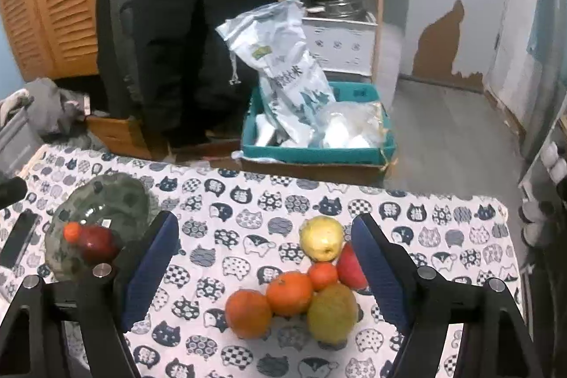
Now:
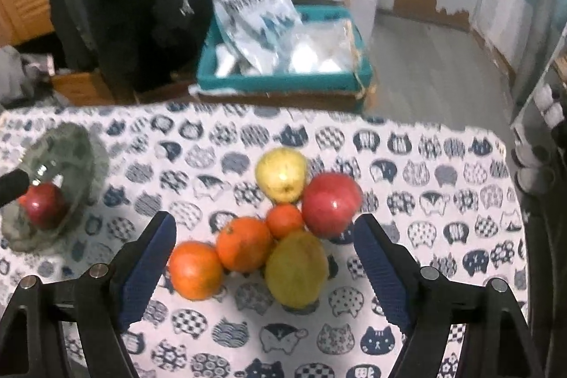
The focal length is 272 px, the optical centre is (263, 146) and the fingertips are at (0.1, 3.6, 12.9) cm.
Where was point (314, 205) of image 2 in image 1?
[348, 264]
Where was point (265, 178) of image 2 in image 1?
[309, 241]
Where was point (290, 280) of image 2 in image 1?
[329, 321]
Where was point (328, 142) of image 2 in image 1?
[358, 211]
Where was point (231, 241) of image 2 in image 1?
[280, 290]
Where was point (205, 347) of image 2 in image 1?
[251, 377]
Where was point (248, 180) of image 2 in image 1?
[291, 241]
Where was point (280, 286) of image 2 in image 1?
[317, 326]
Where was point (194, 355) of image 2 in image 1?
out of view
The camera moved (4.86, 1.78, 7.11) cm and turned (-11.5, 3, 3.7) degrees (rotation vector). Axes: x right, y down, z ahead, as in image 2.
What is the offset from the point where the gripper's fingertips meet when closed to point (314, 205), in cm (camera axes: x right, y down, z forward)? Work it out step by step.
Match in image 1: (348, 264)
Lens distortion: too large to triangulate
Estimated depth ≈ 27.7 cm
Right of the camera ≈ 5.3 cm
Down from the camera ≈ 6.2 cm
From the fingertips = (right, down, depth) − fingertips = (5.3, 6.2, 27.7) − (0.1, 3.6, 12.9) = (5.2, 2.6, 14.8) cm
Between the fingers? no
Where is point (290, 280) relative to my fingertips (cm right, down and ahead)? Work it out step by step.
Match in image 1: (329, 321)
Lens distortion: too large to triangulate
Estimated depth ≈ 22.7 cm
Right of the camera ≈ 2.5 cm
Down from the camera ≈ 12.3 cm
From the fingertips = (right, down, depth) − fingertips = (2.5, 12.3, 22.7) − (0.1, 3.6, 12.9) = (2.4, 8.7, 9.8) cm
Between the fingers? no
